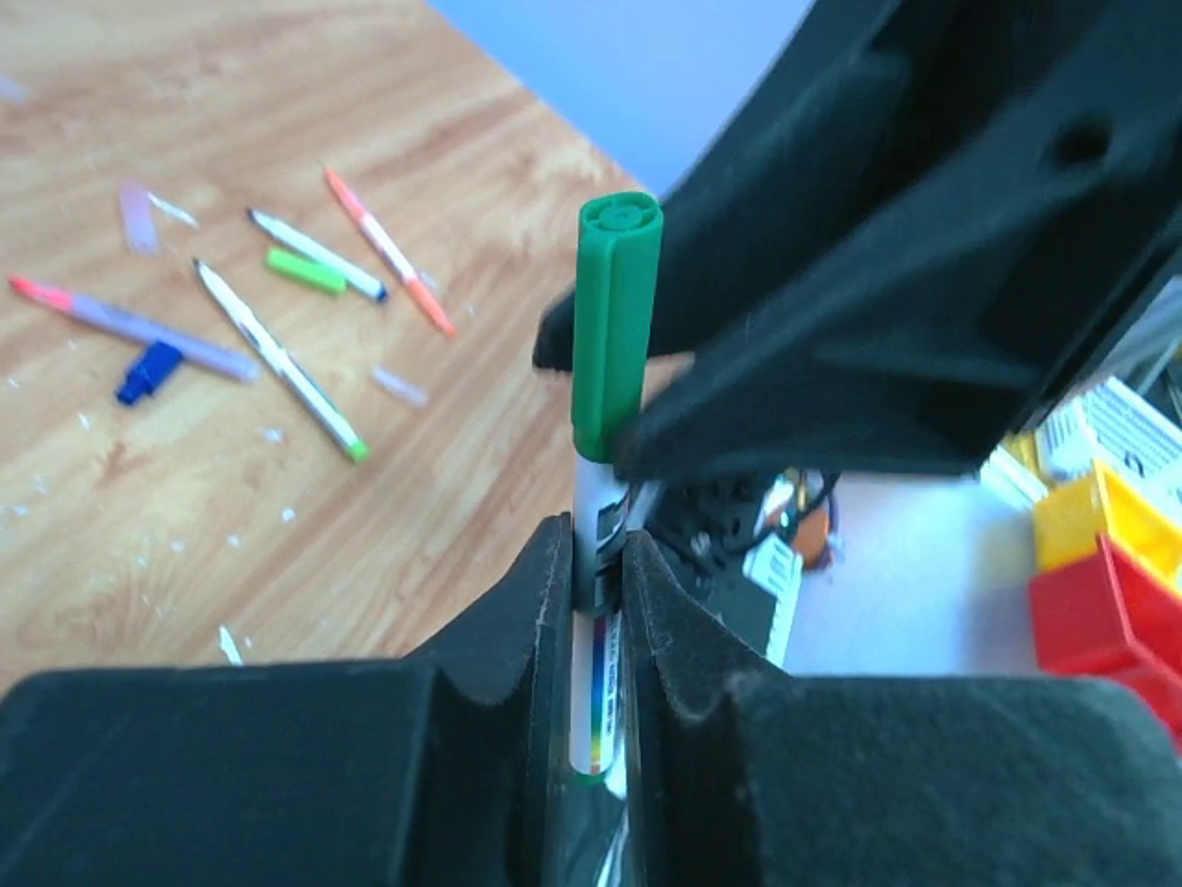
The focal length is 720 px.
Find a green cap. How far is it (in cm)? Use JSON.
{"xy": [621, 226], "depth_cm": 9.8}
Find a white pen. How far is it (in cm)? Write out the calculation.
Location: (272, 352)
Edges: (194, 262), (364, 457)
Size in the image = √((364 - 194)² + (457 - 262)²) = 259 px
Physical size ≈ 13.5 cm
Distance = focal length × physical size / size in the image = 720 × 13.5 / 259 = 37.5 cm
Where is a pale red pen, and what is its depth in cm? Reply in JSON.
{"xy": [355, 207], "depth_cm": 44.5}
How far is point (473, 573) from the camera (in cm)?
36.3
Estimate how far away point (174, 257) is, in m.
0.366
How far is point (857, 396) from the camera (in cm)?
13.0
